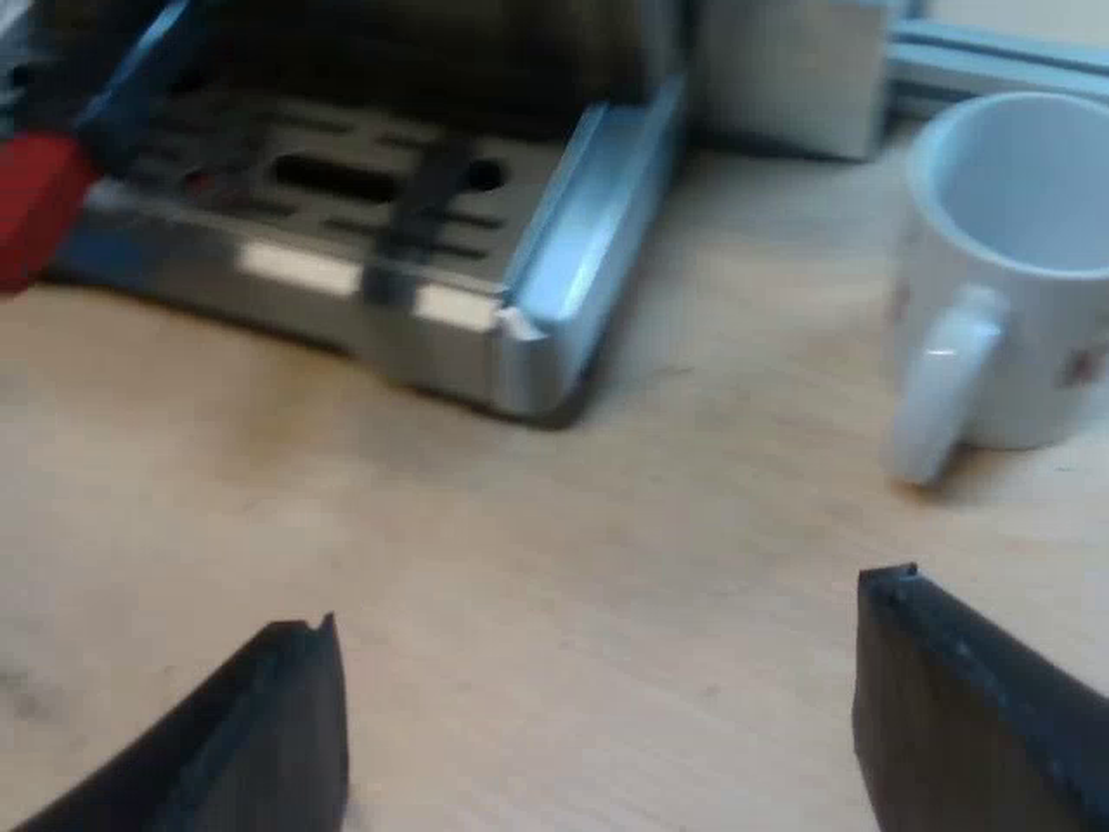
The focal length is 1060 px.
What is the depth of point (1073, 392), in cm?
36.0
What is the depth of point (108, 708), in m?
0.363
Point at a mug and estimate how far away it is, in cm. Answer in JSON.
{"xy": [1014, 295], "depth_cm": 31.9}
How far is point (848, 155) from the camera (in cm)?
47.2
